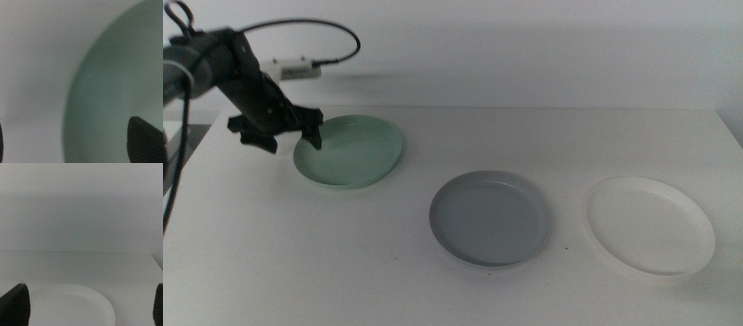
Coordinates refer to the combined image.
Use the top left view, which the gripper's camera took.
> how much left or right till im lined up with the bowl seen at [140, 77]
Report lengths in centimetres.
5.7 centimetres to the right
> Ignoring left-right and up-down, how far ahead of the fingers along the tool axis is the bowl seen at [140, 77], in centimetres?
4.4 centimetres
